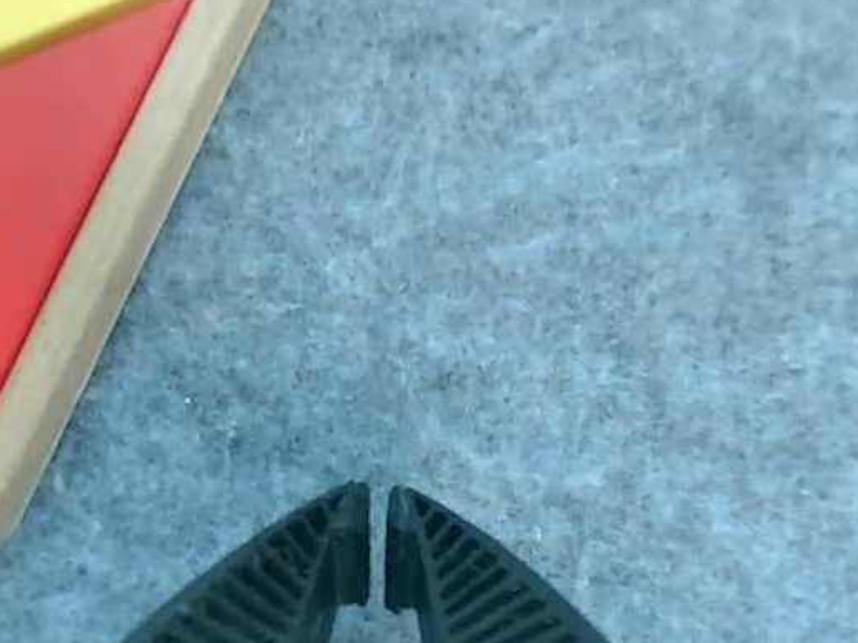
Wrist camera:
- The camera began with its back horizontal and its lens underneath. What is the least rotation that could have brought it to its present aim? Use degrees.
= 11
